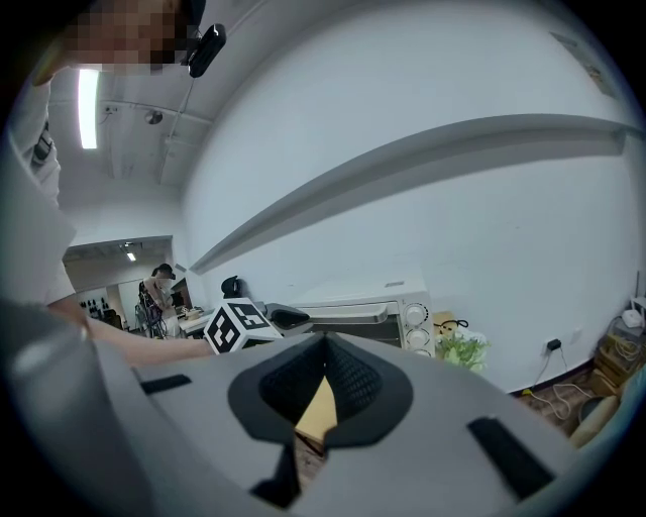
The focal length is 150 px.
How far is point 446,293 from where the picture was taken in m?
0.58

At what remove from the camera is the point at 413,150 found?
1.816ft

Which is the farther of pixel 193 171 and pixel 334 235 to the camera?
pixel 193 171

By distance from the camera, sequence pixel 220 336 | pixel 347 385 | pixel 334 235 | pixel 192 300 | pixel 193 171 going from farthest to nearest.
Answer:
pixel 192 300 → pixel 193 171 → pixel 334 235 → pixel 220 336 → pixel 347 385

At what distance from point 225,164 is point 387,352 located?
5.666ft

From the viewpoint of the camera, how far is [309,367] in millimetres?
83

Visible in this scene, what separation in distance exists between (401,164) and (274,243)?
3.091 ft

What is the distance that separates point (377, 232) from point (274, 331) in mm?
654

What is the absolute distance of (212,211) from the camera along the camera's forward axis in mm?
1349

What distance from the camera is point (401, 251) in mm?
674

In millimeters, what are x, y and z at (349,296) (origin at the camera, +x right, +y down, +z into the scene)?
(67, 108, 406)

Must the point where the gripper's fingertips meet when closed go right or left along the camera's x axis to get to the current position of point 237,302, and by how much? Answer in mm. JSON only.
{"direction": "left", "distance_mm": 124}

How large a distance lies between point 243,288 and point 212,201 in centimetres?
97.4

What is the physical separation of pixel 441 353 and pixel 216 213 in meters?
1.84

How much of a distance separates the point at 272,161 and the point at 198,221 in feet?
5.20

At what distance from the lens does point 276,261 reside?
1102mm

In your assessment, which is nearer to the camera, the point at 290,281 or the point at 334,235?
the point at 334,235

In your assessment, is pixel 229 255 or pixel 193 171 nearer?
pixel 229 255

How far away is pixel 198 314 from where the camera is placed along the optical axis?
162.7cm

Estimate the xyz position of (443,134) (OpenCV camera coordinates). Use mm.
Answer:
(485, -500, 428)

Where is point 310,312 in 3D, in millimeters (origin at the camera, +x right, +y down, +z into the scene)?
(-46, 175, 461)

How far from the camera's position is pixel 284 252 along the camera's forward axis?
1047mm

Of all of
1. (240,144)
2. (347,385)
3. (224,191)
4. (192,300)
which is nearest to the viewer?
(347,385)

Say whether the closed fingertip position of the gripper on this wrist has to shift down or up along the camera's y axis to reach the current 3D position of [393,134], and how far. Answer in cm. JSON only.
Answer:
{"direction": "up", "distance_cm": 53.2}

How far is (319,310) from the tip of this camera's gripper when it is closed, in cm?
35.0

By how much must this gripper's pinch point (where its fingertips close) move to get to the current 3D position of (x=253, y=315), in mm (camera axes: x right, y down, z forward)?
(-98, 34, 99)

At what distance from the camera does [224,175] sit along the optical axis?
116.8 cm
